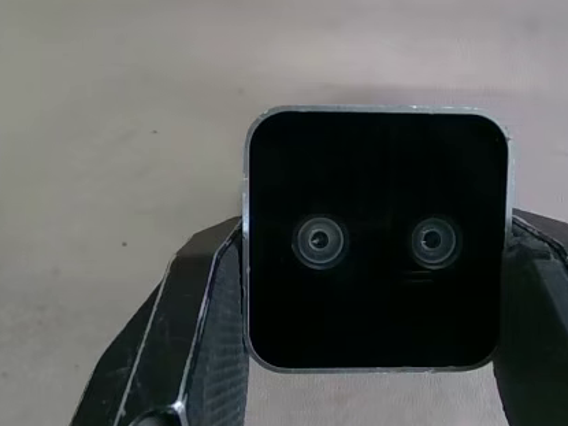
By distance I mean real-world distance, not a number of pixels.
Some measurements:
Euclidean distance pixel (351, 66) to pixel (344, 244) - 4 cm
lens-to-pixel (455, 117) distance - 9 cm
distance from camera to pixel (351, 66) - 10 cm
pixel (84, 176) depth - 11 cm
